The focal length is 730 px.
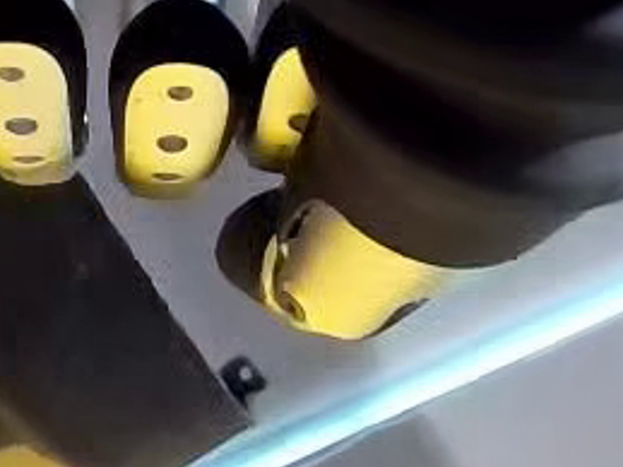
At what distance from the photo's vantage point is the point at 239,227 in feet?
0.340

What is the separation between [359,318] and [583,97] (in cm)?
4.7

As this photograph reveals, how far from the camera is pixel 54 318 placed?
14.9 cm

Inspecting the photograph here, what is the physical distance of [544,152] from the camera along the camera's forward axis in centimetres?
6.7

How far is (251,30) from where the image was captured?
10.3 cm

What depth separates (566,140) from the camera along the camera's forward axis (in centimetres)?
6.6

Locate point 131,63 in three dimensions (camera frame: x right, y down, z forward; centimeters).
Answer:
(-2.4, -2.2, 9.1)

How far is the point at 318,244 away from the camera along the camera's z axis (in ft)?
0.291

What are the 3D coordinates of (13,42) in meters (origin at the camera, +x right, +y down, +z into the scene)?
(-0.037, -0.024, 0.085)

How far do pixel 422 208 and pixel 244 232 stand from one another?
1.35 inches

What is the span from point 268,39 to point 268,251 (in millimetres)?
28

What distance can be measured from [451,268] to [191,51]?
0.041m

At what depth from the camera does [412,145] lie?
0.226 ft

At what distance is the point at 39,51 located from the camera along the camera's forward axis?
3.45 inches

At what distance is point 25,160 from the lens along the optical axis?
0.329 ft

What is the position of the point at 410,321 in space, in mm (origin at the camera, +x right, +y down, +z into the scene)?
(106, 101, 864)
